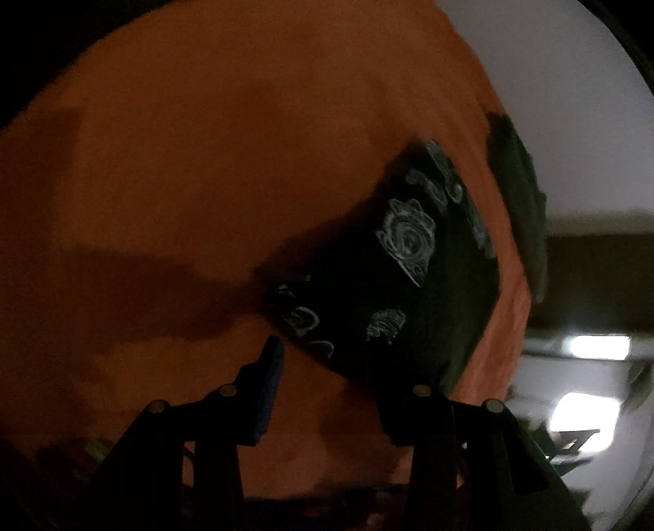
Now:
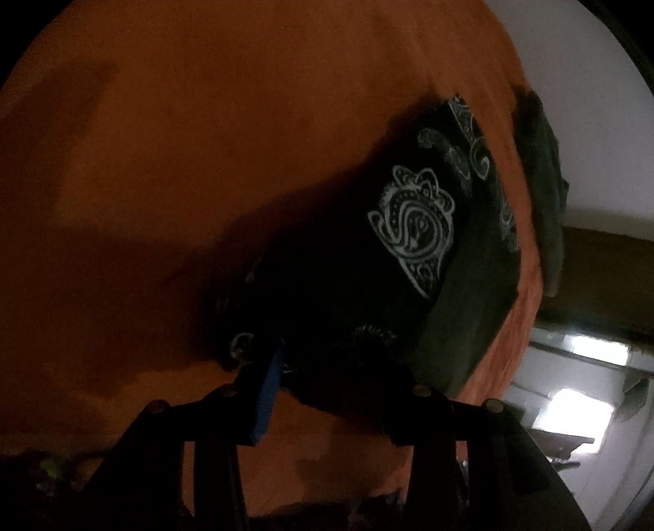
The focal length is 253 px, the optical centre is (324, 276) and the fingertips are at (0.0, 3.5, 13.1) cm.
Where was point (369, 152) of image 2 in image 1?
[372, 190]
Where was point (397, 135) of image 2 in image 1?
[391, 175]
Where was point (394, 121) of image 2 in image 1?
[388, 168]
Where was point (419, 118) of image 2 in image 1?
[405, 161]
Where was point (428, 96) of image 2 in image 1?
[412, 141]
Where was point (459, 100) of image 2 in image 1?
[434, 142]
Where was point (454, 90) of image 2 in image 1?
[433, 131]
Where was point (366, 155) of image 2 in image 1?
[371, 192]
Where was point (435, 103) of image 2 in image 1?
[417, 147]
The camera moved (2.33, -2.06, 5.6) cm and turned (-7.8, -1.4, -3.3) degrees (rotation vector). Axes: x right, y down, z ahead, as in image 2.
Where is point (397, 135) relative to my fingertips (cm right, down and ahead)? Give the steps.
In image 1: (391, 175)
Lens distortion: too large to triangulate
Estimated depth: about 14.7 cm
Right of the camera: about 4.9 cm
Down from the camera: about -9.6 cm
From the fingertips = (right, down, depth) - fingertips = (4.9, -9.6, 14.7) - (0.0, 3.5, 13.1) = (4.9, -13.1, 1.6) cm
Between the fingers? no
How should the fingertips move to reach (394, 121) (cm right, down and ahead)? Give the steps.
In image 1: (388, 168)
Lens distortion: too large to triangulate
Estimated depth: about 14.4 cm
Right of the camera: about 4.7 cm
Down from the camera: about -10.6 cm
From the fingertips = (right, down, depth) - fingertips = (4.7, -10.6, 14.4) - (0.0, 3.5, 13.1) = (4.7, -14.1, 1.3) cm
Between the fingers? no
